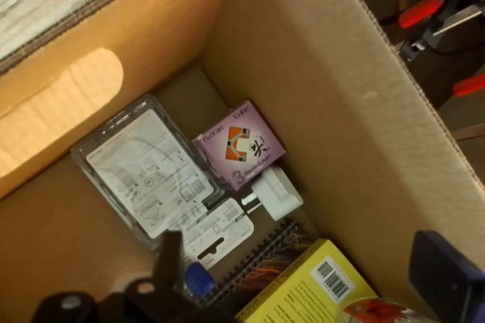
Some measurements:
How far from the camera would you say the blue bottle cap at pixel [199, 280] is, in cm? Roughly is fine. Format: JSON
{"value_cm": 40}
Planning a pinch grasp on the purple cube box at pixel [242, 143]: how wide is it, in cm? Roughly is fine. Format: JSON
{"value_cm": 7}
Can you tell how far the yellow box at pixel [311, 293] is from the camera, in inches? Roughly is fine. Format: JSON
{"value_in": 17}
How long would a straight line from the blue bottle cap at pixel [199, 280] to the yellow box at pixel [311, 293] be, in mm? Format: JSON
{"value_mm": 120}
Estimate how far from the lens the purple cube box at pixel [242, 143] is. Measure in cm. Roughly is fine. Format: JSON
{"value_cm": 39}
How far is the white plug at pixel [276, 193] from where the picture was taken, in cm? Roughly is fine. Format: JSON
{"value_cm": 40}
